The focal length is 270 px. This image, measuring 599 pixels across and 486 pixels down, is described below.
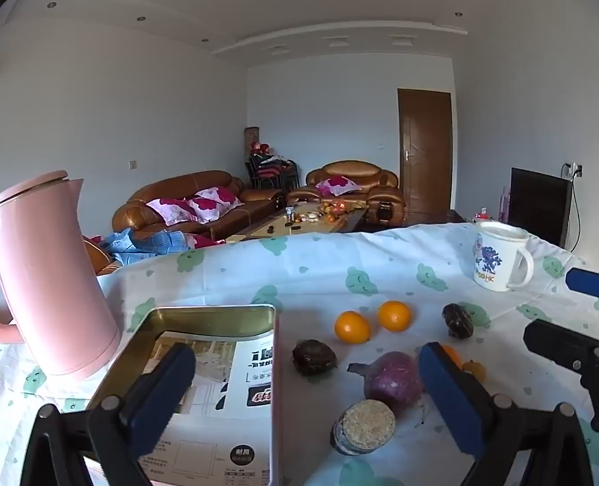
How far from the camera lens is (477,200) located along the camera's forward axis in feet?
9.663

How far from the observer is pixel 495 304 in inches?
12.11

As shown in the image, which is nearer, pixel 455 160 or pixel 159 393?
pixel 159 393

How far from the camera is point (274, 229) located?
188.2cm

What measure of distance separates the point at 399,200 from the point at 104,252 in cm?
312.3

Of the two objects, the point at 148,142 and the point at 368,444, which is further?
the point at 148,142

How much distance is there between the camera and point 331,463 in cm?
14.1

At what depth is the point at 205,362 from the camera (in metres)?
0.249

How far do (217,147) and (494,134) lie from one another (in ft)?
12.195

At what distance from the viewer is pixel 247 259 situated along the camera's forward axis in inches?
15.62

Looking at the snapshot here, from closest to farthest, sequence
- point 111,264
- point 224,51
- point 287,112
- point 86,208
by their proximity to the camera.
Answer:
point 111,264 < point 86,208 < point 224,51 < point 287,112

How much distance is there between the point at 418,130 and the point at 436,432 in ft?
14.649

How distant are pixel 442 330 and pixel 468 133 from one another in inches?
155.24

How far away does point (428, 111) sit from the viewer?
11.748 feet

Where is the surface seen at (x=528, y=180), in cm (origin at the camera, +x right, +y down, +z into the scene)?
(155.1, -47.8, 130.5)

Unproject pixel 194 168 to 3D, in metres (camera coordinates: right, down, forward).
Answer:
(-1.396, -1.018, 3.310)

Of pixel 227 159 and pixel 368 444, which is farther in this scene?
pixel 227 159

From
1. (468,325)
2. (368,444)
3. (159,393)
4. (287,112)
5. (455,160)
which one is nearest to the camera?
(159,393)

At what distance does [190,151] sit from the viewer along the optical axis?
10.538ft

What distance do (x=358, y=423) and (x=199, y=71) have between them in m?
4.220

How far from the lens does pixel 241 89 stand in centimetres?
412.2

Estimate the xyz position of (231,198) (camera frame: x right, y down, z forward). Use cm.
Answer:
(-81.6, -54.1, 313.8)

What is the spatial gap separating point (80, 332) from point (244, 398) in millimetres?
204
